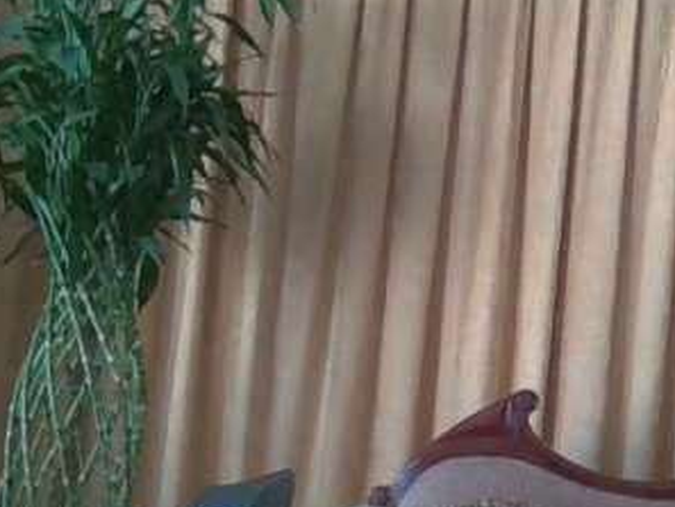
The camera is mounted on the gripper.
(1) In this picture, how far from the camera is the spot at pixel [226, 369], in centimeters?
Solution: 277.8 centimeters
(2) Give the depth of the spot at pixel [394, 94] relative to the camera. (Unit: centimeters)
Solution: 276.0 centimeters
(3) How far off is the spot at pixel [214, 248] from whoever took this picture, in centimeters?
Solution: 282.5 centimeters
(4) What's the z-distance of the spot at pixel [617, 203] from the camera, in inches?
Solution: 101.5 inches
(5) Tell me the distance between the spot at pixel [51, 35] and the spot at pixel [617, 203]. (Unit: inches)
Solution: 61.7 inches
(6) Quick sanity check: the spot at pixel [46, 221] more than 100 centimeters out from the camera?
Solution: Yes
